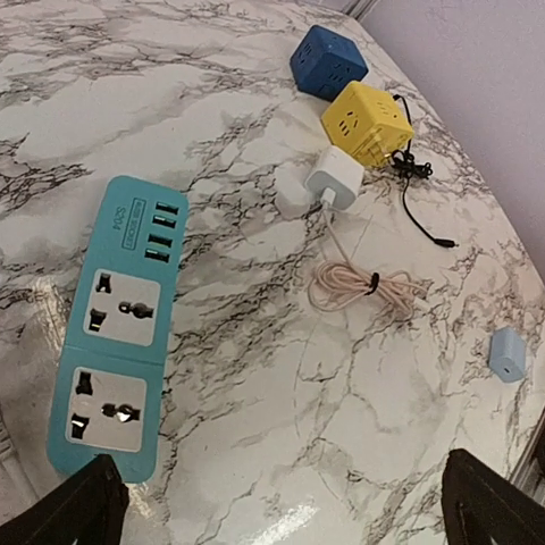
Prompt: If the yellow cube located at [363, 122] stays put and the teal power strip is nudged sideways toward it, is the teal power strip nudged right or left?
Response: Right.

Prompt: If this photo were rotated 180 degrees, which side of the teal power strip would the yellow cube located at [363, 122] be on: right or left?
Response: Left.

